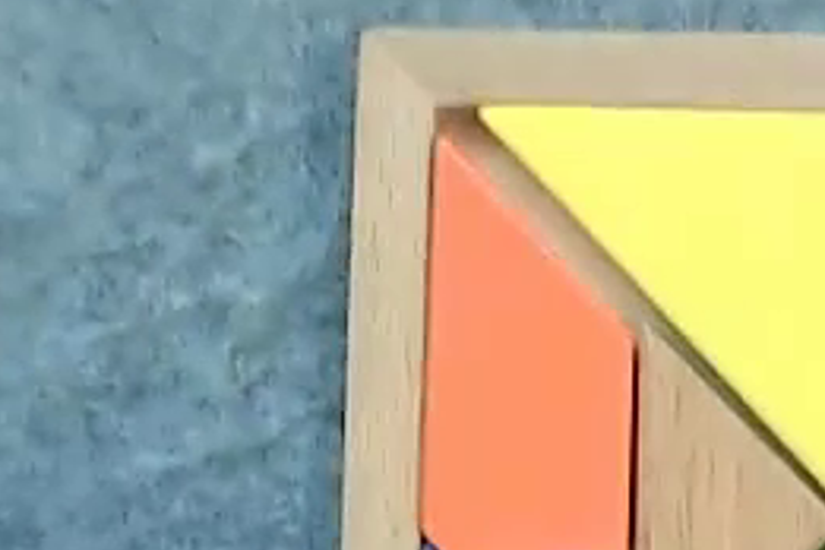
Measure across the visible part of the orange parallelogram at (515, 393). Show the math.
True span ≈ 2.6 cm
Edges: (423, 390), (635, 399)
Apparent span = √((635 − 423)² + (399 − 390)²) = 212 px
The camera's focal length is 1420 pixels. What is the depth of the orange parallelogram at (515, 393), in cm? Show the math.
Depth = focal length × true span / apparent span = 1420 × 2.6 / 212 = 17.4 cm
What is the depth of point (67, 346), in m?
0.19
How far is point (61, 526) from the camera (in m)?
0.18
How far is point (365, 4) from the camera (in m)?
0.19
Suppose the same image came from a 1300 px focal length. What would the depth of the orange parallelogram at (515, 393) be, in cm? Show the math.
Depth = focal length × true span / apparent span = 1300 × 2.6 / 212 = 15.9 cm
